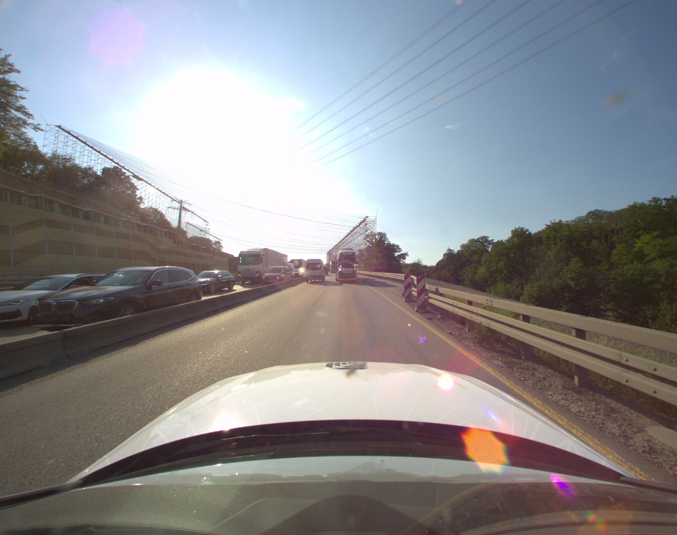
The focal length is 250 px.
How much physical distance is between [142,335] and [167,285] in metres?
2.25

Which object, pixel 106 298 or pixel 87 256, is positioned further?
pixel 87 256

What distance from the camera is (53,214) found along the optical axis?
46.3 m

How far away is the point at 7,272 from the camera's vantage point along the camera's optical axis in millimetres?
38277

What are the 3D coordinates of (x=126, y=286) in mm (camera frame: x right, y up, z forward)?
(-6271, -581, 7313)

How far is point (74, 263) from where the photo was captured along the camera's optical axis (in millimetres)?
48905

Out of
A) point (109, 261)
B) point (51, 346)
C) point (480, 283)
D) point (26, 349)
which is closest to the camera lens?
point (26, 349)

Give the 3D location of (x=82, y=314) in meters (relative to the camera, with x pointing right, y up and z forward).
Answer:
(-6.16, -1.13, 5.98)

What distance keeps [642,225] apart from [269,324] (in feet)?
381

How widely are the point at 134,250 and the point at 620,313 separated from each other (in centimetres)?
10317

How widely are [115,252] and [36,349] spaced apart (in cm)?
7344

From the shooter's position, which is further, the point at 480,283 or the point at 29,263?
the point at 480,283

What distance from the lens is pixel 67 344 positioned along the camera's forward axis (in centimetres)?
452

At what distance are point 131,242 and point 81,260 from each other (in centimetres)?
1548

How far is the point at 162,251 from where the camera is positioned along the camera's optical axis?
77.8 meters

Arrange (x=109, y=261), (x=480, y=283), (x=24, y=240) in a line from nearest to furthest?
(x=24, y=240), (x=109, y=261), (x=480, y=283)

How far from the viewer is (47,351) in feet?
13.8

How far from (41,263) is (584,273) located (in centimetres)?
9422

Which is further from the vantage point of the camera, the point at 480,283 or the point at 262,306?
the point at 480,283

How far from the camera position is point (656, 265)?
39.4 meters

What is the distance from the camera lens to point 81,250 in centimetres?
5078

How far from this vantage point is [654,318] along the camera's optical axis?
37596 mm

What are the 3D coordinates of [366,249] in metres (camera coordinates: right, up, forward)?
(6.79, 4.76, 74.22)
